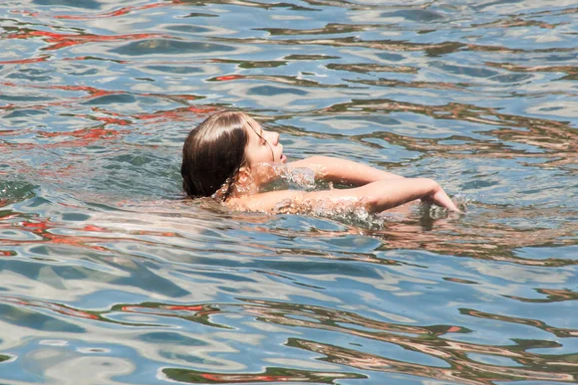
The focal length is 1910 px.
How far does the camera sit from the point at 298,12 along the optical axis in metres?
22.2

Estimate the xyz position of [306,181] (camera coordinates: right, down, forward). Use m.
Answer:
(0.11, -0.07, 12.45)

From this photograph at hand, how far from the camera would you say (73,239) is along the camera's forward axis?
9.85m

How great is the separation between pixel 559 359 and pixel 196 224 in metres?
3.61

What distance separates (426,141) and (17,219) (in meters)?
5.61

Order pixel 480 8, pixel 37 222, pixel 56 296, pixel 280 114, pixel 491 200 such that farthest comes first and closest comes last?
pixel 480 8 > pixel 280 114 > pixel 491 200 > pixel 37 222 > pixel 56 296

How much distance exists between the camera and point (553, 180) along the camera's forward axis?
527 inches

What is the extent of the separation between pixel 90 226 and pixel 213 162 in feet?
4.72

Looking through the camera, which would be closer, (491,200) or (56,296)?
(56,296)

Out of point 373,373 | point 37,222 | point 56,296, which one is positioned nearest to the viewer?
point 373,373

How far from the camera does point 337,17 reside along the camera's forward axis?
71.6ft

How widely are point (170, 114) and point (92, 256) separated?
736 cm

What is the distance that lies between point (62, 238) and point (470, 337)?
2755 millimetres

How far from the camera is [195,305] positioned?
8.34m

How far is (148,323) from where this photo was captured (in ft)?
25.9

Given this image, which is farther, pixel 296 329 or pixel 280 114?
pixel 280 114

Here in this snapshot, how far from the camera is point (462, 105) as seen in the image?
1717cm

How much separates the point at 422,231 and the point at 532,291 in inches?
86.1

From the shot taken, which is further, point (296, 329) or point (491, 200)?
point (491, 200)

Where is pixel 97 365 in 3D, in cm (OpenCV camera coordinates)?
(-71, 64, 706)

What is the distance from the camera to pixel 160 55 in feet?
64.1

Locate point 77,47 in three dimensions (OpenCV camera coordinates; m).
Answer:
(-2.16, -1.48, 19.42)

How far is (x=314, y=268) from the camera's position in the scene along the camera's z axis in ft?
30.9
